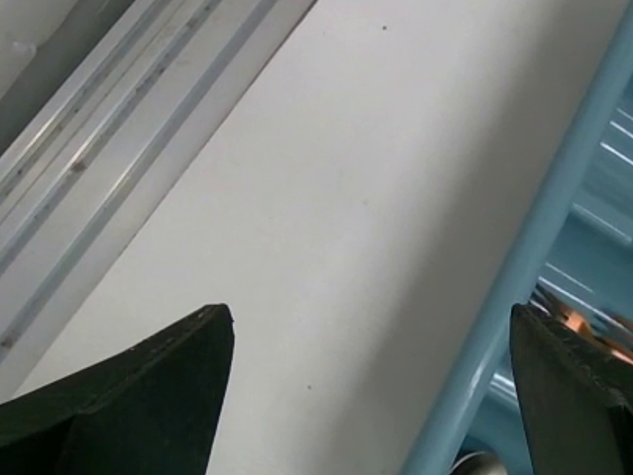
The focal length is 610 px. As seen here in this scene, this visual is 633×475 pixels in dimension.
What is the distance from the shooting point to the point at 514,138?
0.41m

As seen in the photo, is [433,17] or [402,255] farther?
[433,17]

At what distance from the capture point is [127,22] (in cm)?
44.6

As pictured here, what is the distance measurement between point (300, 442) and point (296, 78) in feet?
0.75

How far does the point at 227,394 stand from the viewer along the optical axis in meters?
0.36

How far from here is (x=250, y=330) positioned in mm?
366

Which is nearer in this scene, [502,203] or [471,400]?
[471,400]

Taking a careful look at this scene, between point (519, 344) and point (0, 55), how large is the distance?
0.41 m

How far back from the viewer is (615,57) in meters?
0.33

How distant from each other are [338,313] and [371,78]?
15.9cm

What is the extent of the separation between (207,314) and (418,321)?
256 mm

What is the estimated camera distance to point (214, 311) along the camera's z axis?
14.0cm

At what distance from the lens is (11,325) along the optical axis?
37.0cm

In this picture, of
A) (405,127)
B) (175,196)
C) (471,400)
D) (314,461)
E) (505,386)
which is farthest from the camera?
(405,127)

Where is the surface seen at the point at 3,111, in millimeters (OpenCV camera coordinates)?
(-207, -84, 436)

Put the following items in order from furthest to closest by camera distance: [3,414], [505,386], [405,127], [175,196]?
[405,127]
[175,196]
[505,386]
[3,414]

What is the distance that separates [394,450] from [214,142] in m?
0.22

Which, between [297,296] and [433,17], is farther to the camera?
[433,17]

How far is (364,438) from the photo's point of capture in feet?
1.17

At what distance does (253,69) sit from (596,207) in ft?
0.77

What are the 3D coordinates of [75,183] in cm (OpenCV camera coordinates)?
(-14.6, -3.3, 39.4)

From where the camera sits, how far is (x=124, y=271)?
36.6cm

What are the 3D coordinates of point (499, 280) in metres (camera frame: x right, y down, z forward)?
(0.092, 0.022, 0.298)
